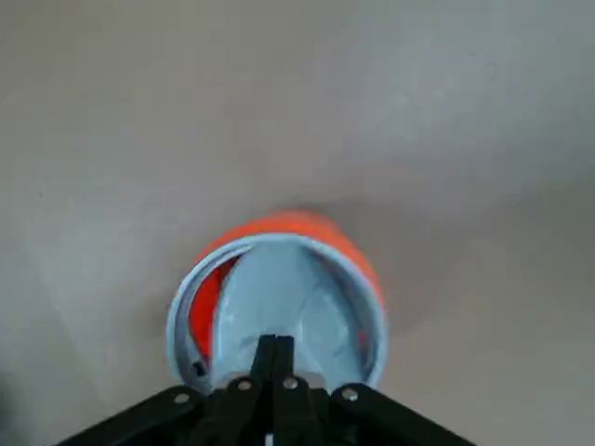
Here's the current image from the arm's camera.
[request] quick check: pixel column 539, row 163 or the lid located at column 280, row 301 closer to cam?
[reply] The closer one is the lid located at column 280, row 301.
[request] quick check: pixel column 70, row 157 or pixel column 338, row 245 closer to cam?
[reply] The closer one is pixel column 338, row 245.
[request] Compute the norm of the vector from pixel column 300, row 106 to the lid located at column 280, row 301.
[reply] Roughly 293 mm in a straight line.
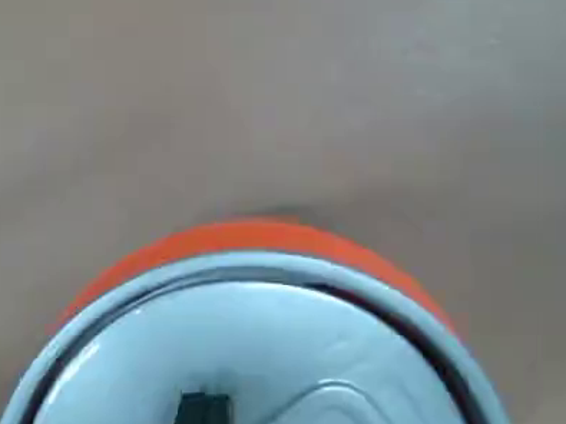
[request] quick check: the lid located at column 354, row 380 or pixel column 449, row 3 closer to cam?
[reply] The closer one is the lid located at column 354, row 380.
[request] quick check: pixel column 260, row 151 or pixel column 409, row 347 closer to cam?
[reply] The closer one is pixel column 409, row 347.
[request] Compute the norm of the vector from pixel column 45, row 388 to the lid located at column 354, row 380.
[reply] Roughly 91 mm in a straight line.
